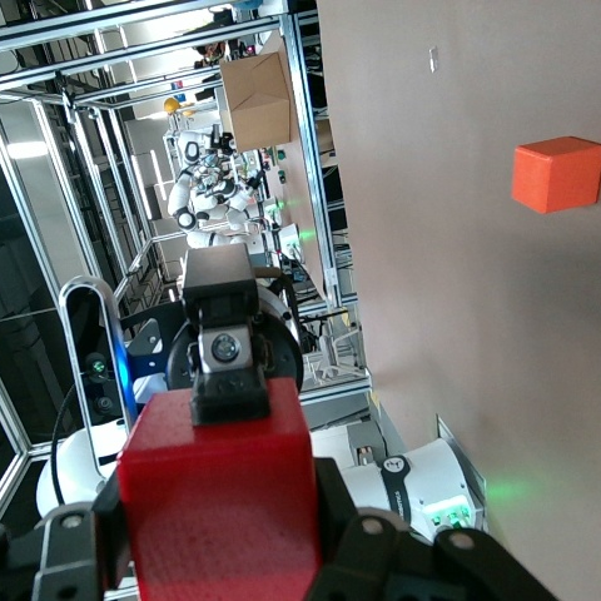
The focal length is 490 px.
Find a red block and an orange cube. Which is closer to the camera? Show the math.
Red block: pixel (219, 497), depth ≈ 12.7 cm
Orange cube: pixel (556, 172), depth ≈ 38.7 cm
Comparison: 12.7 < 38.7
Closer to the camera: red block
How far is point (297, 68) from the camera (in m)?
1.78
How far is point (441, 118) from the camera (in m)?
0.66
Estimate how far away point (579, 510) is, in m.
0.53
